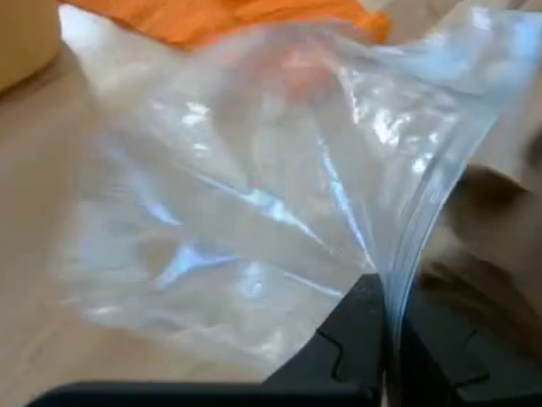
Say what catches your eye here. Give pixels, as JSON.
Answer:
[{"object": "clear plastic bag", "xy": [289, 195]}]

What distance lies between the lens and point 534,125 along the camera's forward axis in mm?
314

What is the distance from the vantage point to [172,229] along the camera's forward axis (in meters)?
0.260

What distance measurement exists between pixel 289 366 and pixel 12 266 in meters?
0.231

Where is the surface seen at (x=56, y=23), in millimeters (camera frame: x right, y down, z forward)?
(-136, -115, 316)

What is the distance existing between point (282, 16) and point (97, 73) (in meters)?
0.141

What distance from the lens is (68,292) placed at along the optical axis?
244 millimetres

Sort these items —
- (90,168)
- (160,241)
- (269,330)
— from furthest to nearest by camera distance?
1. (90,168)
2. (160,241)
3. (269,330)

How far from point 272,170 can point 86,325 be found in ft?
0.404

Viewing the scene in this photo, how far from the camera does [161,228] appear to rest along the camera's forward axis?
10.27 inches

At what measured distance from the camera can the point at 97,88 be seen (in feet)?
1.049

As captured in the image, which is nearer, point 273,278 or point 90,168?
point 273,278

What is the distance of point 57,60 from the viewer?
1.092 feet

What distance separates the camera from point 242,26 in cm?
35.5

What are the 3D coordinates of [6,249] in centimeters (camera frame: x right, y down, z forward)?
(-13.5, 2.4, 25.6)

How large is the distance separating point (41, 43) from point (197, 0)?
12.0 cm

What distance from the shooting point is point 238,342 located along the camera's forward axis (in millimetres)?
229

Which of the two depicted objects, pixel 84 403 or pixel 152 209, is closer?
pixel 84 403
